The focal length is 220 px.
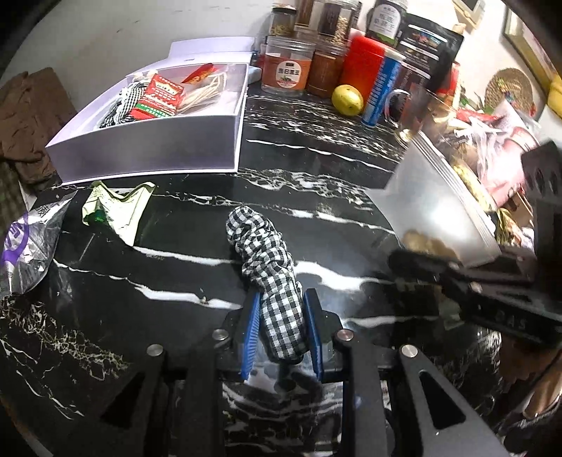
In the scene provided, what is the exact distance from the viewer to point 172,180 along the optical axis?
17.3 cm

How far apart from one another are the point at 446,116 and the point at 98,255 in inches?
19.81

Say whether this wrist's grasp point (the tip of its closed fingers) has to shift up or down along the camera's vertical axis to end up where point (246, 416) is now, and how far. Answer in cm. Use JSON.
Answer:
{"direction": "down", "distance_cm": 6.3}

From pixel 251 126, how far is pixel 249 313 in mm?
231

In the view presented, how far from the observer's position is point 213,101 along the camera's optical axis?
0.811 ft

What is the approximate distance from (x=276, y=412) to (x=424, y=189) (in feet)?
0.51

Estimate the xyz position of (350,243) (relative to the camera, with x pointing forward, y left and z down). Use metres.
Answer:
(0.164, -0.055, 0.004)

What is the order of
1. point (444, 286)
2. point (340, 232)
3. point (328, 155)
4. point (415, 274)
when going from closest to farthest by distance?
point (444, 286)
point (415, 274)
point (340, 232)
point (328, 155)

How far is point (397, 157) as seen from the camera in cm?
26.6

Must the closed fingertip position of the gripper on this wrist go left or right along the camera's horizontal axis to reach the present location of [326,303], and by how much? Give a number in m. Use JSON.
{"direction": "right", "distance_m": 0.030}

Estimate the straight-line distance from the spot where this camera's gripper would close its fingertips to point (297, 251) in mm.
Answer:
36

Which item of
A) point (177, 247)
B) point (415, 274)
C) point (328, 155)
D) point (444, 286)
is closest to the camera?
point (444, 286)

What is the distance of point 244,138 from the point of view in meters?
0.22

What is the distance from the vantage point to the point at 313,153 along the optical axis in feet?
0.74

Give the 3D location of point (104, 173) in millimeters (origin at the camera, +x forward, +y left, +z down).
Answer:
(159, 180, -66)

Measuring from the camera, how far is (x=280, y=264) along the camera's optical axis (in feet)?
0.37

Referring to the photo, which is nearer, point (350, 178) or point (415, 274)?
point (415, 274)

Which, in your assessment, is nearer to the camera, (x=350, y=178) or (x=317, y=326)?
(x=317, y=326)

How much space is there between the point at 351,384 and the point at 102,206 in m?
0.18

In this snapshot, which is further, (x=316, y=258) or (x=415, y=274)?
(x=316, y=258)

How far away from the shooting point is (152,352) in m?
0.06

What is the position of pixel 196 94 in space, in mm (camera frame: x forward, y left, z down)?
(225, 111, -190)

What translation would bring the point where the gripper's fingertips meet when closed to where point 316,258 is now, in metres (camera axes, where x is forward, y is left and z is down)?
(0.021, -0.026, -0.020)

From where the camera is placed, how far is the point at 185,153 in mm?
163

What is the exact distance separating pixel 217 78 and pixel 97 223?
0.779ft

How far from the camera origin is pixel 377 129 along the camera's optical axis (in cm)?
31.2

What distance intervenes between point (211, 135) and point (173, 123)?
0.03m
